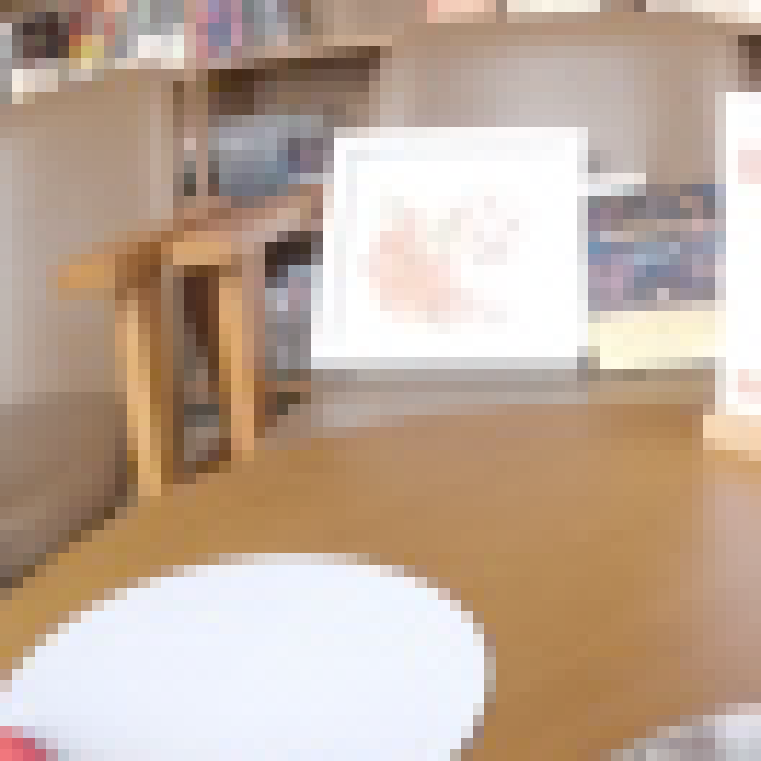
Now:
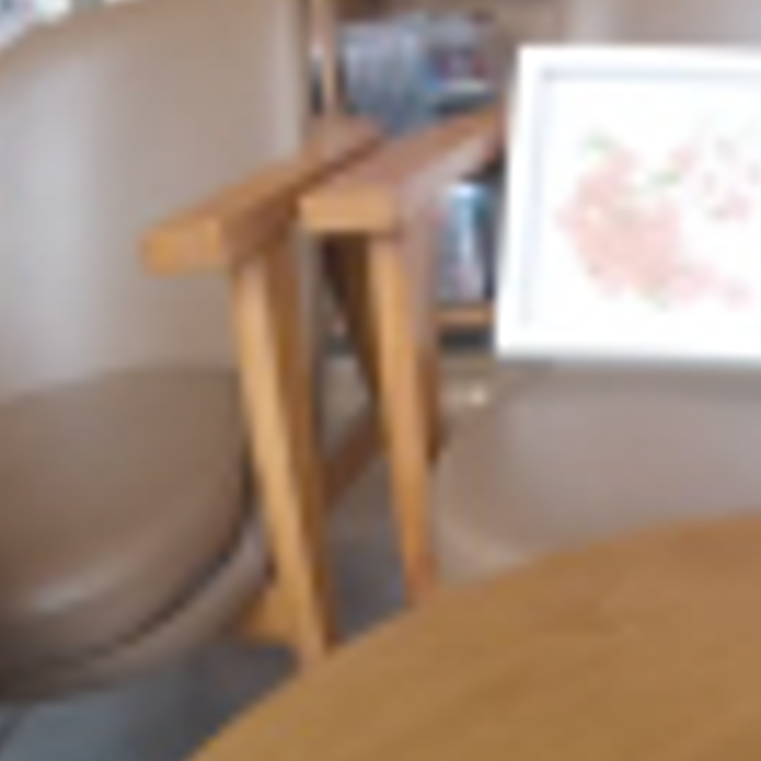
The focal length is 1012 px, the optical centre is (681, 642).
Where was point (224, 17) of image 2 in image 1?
[113, 112]
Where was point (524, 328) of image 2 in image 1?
[335, 346]
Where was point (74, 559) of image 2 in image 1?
out of view
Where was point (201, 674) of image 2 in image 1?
hidden
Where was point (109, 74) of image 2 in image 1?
[21, 157]
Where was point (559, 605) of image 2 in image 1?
[306, 461]
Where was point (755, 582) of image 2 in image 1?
[431, 443]
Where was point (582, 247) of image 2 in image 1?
[379, 286]
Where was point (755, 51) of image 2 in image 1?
[518, 128]
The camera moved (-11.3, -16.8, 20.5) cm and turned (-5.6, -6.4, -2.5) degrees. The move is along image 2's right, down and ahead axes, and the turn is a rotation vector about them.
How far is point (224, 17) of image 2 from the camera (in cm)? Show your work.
Same point in image 1: (113, 112)
Lens distortion: too large to triangulate
Depth by eye ≈ 81.6 cm
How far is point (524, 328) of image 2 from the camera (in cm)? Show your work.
Same point in image 1: (335, 346)
Lens distortion: too large to triangulate
Depth by eye ≈ 82.2 cm
